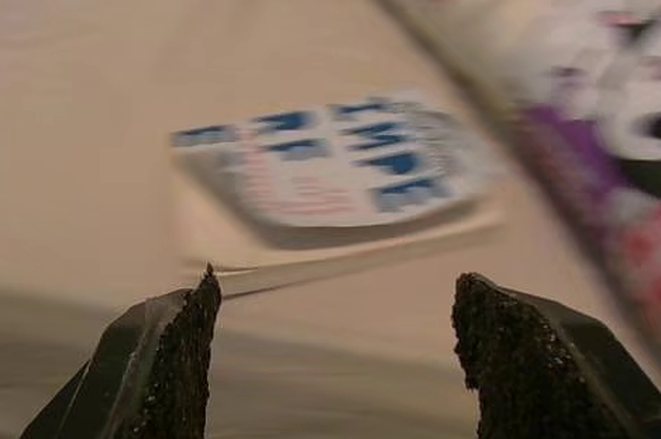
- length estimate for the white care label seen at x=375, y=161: 19.1 cm
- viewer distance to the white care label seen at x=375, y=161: 40.6 cm
